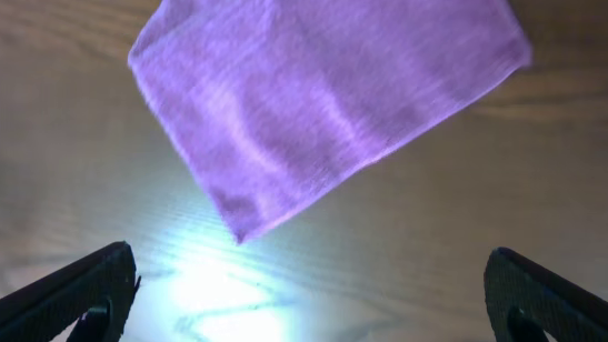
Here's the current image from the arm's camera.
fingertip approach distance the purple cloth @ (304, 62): 204 millimetres
